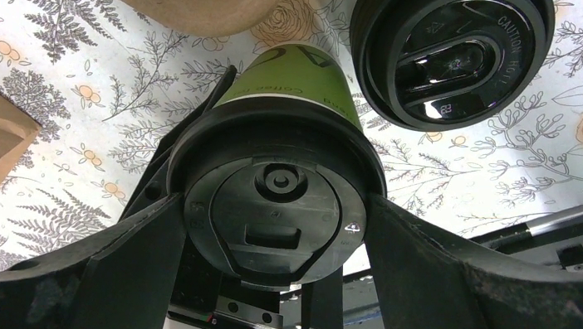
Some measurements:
The surface at <350, 210> is at a depth of 13 cm.
The surface at <96, 297> is at a depth of 8 cm.
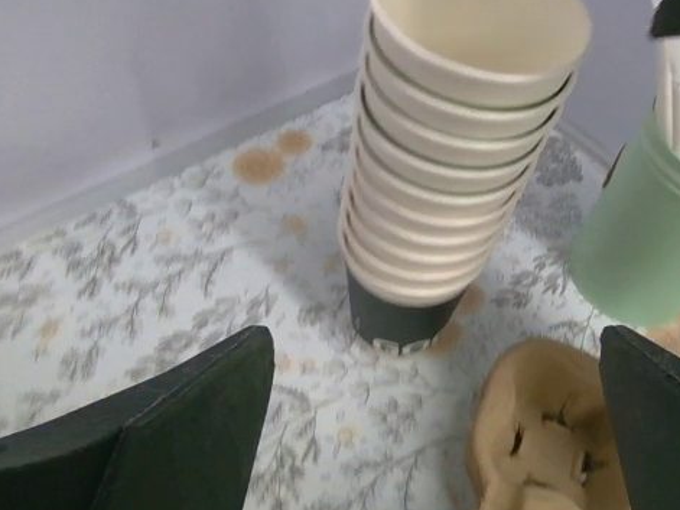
The surface at <233, 233> is at a depth of 49 cm.
The surface at <465, 243> is at a depth of 30 cm.
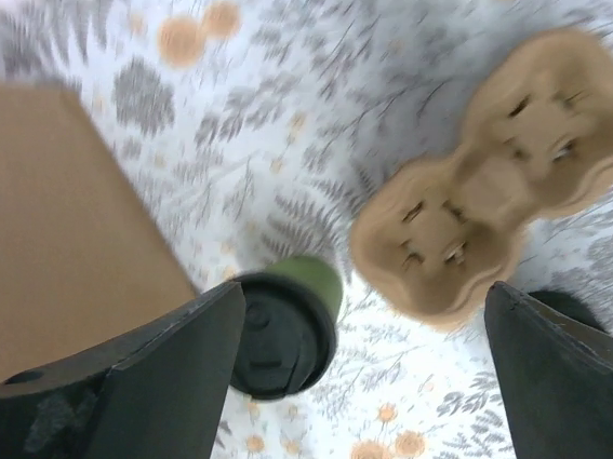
The surface at <60, 159> is at a depth of 38 cm.
The surface at <15, 142> is at a depth of 35 cm.
